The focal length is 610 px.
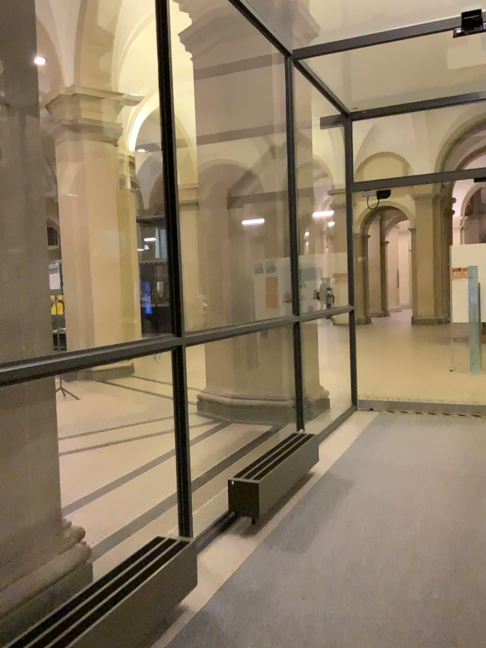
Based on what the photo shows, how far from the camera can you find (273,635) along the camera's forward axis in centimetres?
244

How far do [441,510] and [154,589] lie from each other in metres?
2.01

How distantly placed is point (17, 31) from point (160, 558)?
2327 mm

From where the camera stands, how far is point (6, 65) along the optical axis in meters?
2.56

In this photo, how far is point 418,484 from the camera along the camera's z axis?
413 cm

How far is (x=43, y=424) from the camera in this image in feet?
8.87

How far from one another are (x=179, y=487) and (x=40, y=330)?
1009mm

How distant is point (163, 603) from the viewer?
2476 mm

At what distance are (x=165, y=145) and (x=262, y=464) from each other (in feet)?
6.68

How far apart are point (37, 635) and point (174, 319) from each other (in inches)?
62.2

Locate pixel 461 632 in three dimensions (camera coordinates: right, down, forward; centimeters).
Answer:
(86, 122, 242)

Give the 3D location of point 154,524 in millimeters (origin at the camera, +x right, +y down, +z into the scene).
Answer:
(-527, 1188, 3618)

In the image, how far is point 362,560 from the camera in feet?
9.99

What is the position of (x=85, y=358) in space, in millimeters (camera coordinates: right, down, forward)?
(-626, 139, 2419)

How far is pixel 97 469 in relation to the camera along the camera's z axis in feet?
15.2

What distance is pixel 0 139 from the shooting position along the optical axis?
8.28 feet

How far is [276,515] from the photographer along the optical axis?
372cm

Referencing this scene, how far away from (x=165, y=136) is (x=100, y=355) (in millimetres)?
1191
